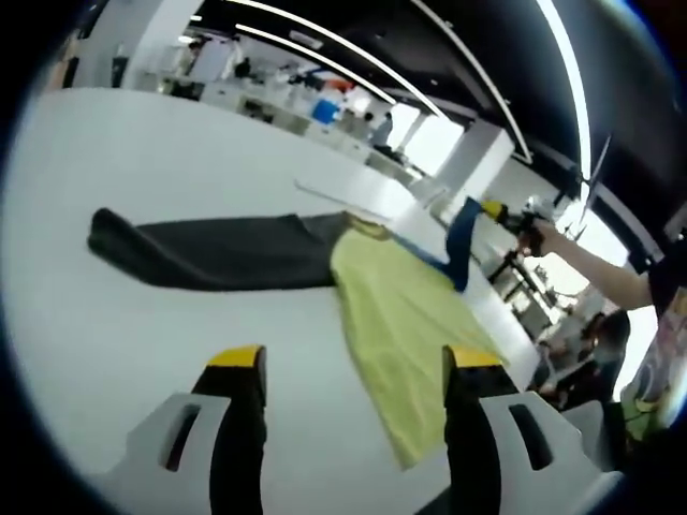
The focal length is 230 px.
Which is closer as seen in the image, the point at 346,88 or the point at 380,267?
the point at 380,267

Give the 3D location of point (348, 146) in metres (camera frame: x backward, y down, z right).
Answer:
(-2.316, -1.162, -0.050)

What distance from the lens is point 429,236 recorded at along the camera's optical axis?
0.756 m

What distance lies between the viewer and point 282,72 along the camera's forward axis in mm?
4147

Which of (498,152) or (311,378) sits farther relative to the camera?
(498,152)

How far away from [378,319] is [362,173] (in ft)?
2.581

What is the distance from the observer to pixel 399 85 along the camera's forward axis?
15.054 ft

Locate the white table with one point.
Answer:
(118,342)

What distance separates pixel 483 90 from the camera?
261.6 cm

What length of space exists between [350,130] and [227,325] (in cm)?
432.3

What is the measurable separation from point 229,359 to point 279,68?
21.651ft

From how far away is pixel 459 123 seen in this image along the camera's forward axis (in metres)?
4.361

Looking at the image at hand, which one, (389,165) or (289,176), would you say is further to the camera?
(389,165)

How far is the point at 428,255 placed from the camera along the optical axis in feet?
1.835

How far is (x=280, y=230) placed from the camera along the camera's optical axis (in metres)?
0.312

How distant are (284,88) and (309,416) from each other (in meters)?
2.413

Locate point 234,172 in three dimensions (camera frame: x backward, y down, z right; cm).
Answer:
(-37.5, -15.3, -22.6)

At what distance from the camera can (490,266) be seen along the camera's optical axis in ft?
6.690
